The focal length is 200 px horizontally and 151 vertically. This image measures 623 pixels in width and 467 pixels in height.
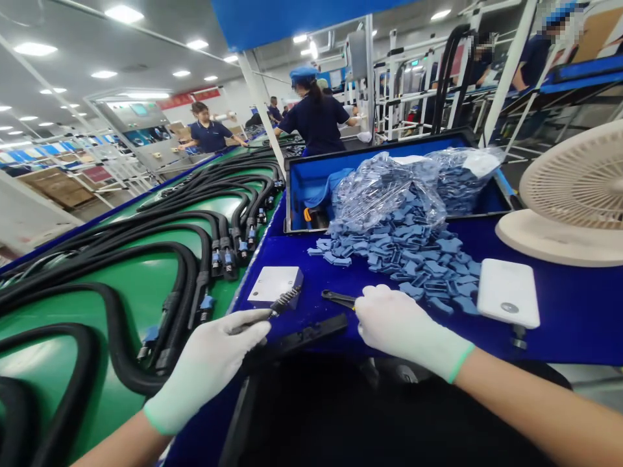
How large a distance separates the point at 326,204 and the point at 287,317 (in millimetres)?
548

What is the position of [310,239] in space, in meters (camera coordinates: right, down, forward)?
(-0.004, 0.024, 0.597)

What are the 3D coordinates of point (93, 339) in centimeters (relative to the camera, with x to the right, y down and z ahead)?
(-57.3, 36.8, 52.0)

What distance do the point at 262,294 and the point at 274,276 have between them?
0.055m

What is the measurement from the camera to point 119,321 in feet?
1.763

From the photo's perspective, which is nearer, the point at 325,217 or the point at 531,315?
the point at 531,315

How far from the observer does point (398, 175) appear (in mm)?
523

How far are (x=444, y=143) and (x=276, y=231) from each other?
2.366ft

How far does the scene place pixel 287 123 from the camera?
1714 millimetres

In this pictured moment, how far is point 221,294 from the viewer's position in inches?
22.29

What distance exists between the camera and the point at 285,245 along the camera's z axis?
0.609 meters

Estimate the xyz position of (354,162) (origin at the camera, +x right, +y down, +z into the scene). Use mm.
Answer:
(165, -367, 802)

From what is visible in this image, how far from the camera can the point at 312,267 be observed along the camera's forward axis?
51.4 centimetres

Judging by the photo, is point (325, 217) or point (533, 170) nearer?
point (533, 170)

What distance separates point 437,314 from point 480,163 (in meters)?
0.508

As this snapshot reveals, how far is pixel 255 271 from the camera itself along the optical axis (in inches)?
22.08

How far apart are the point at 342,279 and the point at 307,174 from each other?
0.651m

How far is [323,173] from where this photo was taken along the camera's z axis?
87.7cm

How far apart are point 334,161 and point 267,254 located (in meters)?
0.541

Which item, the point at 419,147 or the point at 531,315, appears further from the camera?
the point at 419,147

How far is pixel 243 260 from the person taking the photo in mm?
638
